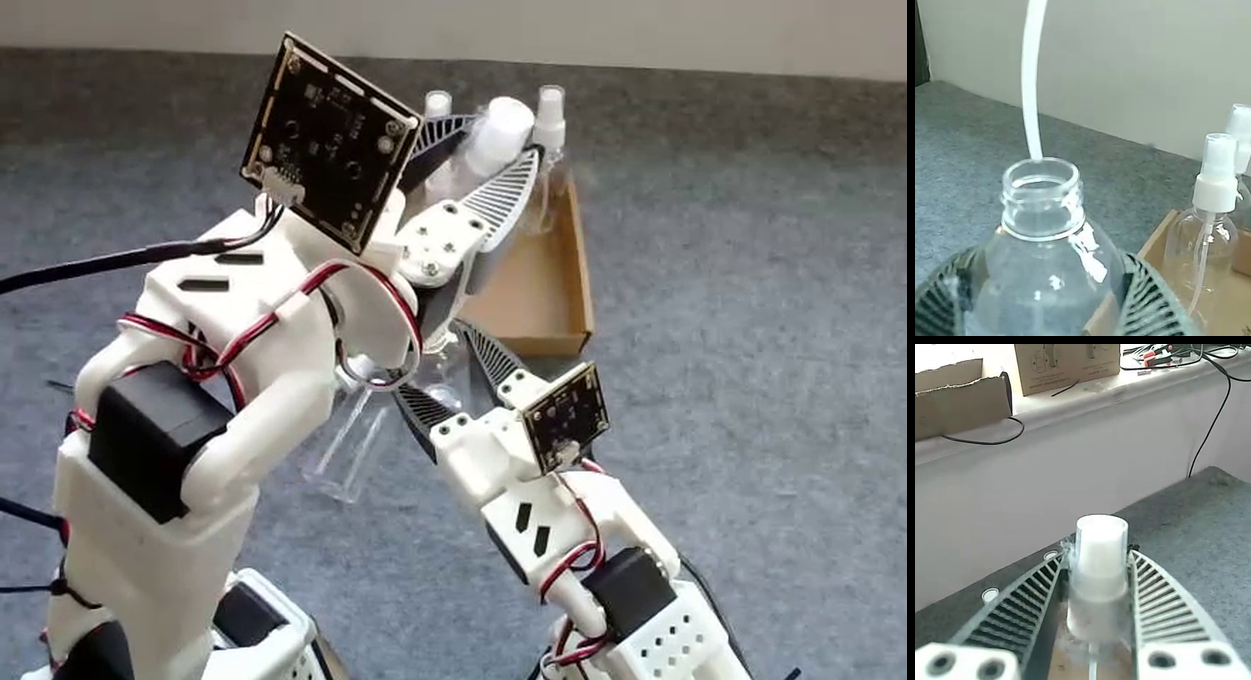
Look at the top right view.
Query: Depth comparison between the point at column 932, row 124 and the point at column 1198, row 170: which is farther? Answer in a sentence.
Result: The farther one is the point at column 932, row 124.
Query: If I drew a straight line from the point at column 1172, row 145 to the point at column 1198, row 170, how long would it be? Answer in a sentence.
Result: The distance is about 53 mm.
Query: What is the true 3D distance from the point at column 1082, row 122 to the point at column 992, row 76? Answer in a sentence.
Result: They're about 182 mm apart.
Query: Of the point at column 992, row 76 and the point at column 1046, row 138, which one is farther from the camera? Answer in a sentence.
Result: The point at column 992, row 76 is further away.
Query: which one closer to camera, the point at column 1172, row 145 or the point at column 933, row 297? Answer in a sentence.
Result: The point at column 933, row 297 is closest.
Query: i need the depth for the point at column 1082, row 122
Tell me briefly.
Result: 589 mm or so.
